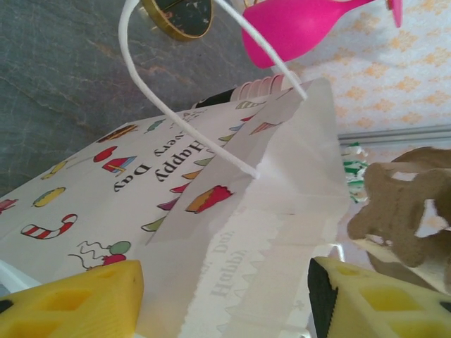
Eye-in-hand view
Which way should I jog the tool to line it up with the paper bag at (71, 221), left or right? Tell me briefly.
Left, that's it.

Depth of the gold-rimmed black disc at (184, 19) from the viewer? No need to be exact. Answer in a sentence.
Its depth is about 439 mm.

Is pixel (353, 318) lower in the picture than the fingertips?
Yes.

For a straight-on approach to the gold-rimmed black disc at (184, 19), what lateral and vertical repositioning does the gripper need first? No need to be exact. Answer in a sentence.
Adjust 68 mm left and 97 mm up.

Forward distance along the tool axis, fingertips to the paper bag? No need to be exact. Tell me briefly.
Approx. 64 mm.

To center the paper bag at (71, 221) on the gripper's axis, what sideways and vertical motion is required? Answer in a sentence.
It's 92 mm left and 28 mm down.

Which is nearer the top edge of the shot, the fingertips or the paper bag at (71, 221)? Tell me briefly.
The paper bag at (71, 221) is nearer the top of the shot than the fingertips.

